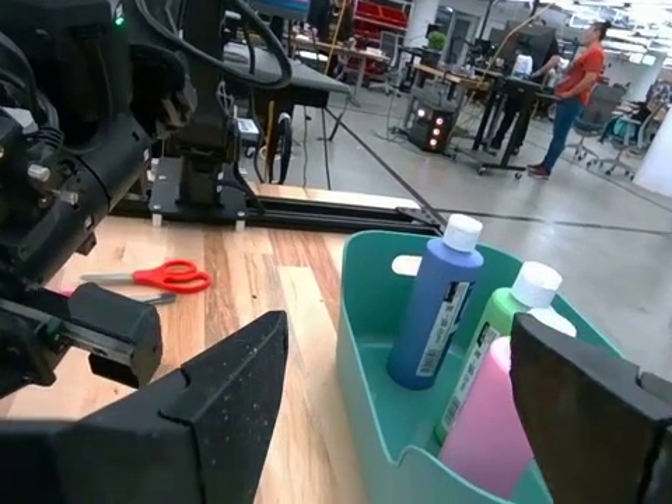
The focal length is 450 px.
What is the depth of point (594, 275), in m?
2.986
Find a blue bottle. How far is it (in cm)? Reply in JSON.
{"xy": [452, 259], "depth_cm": 36.4}
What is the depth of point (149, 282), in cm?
47.0
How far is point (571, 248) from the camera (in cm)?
331.1
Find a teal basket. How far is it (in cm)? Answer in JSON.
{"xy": [394, 412], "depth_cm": 39.3}
